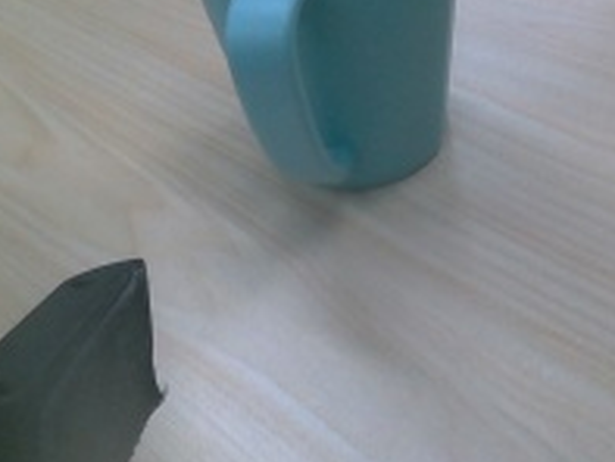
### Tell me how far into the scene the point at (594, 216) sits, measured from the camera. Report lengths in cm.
21.3

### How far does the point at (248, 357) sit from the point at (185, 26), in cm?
20.0

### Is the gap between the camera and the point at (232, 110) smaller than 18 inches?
Yes.

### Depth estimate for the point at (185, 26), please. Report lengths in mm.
340

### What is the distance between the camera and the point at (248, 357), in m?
0.201

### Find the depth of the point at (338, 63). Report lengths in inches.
7.6

